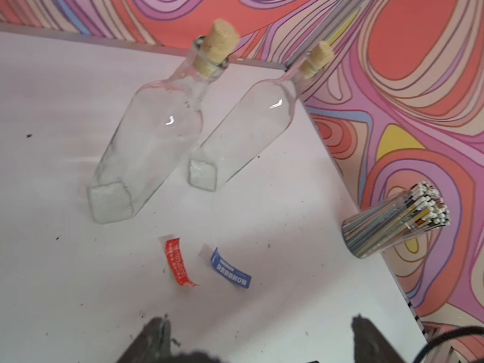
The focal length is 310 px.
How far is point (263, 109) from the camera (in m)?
0.372
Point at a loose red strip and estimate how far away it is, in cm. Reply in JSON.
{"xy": [180, 268], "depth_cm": 40.9}
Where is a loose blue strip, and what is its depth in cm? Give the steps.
Position in the image: (231, 270)
Endpoints: (212, 255), (248, 287)
Size in pixels = √((248 − 212)² + (287 − 255)²) = 48 px
Physical size ≈ 7.0 cm
Depth = focal length × physical size / size in pixels = 310 × 7.0 / 48 = 45.2 cm
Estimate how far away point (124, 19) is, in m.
0.538
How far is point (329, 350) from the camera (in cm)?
49.5
